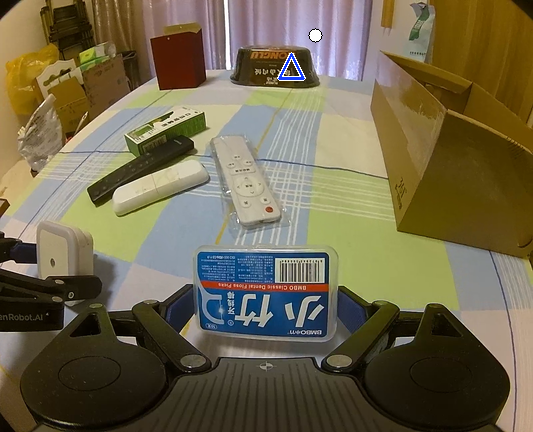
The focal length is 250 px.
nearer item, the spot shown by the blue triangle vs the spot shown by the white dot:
the spot shown by the blue triangle
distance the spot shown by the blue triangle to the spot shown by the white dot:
38.4 in
